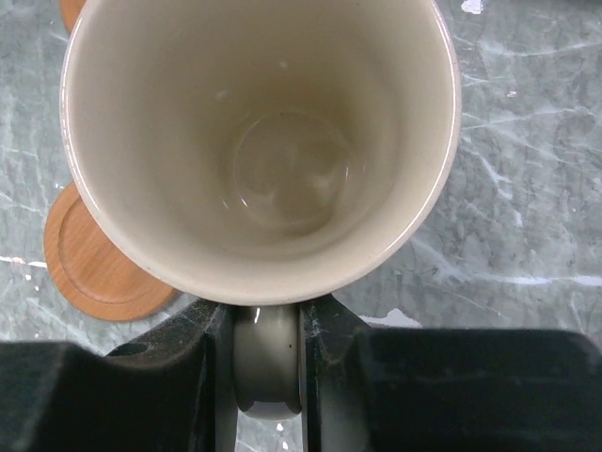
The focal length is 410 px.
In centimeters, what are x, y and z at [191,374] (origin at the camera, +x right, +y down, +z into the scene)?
(-2.0, 2.6, 7.2)

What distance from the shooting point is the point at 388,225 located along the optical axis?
3.85 inches

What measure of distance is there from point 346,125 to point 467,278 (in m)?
0.116

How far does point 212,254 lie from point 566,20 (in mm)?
231

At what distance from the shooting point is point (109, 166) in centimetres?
10.1

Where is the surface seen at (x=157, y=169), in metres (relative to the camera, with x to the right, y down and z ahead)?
(-0.044, -0.017, 0.122)

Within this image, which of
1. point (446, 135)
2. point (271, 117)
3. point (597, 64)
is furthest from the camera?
point (597, 64)

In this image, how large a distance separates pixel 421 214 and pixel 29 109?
0.844ft

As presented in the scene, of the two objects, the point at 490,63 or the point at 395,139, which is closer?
the point at 395,139

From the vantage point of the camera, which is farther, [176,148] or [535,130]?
[535,130]

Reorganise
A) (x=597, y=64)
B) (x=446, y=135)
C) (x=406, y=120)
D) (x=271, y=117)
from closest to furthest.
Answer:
(x=446, y=135) < (x=406, y=120) < (x=271, y=117) < (x=597, y=64)

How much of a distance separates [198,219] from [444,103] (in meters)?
0.082

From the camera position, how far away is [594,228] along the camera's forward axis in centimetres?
21.9

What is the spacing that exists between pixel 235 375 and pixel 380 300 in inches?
5.28

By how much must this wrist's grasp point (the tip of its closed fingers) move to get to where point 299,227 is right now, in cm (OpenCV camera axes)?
(0.9, -1.7, 3.4)

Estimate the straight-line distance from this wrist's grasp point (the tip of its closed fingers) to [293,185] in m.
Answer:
0.050

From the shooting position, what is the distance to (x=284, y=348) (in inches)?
4.27

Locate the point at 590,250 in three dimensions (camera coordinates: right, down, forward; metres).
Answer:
(0.153, 0.013, 0.219)

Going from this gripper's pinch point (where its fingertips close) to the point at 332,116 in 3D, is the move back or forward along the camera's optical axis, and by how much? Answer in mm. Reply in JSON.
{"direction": "forward", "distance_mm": 20}

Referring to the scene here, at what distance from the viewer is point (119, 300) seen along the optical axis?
0.233 metres

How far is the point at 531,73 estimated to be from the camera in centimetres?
22.2

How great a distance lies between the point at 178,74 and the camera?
4.96 inches

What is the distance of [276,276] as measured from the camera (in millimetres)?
99

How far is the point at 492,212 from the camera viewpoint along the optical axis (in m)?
0.223

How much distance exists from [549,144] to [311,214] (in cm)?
14.0

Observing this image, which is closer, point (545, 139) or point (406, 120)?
point (406, 120)

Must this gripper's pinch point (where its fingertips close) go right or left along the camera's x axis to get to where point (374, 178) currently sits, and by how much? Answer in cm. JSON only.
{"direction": "right", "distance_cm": 3.6}
